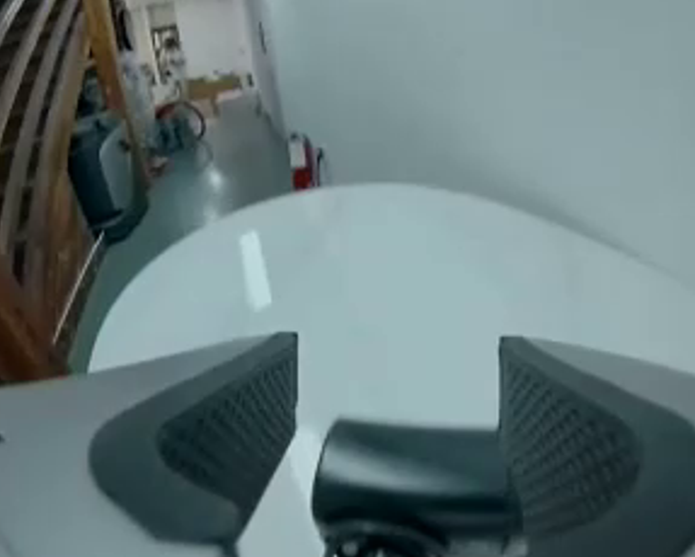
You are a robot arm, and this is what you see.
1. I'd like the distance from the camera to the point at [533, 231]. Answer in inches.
around 16.7 inches
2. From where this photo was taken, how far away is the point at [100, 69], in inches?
around 88.1 inches
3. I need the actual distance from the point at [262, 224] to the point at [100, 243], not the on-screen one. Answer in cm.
around 204.9 centimetres
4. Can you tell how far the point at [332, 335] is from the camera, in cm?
around 37.8 centimetres
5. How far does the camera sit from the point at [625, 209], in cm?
around 33.7 centimetres
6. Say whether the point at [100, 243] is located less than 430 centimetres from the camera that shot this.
yes
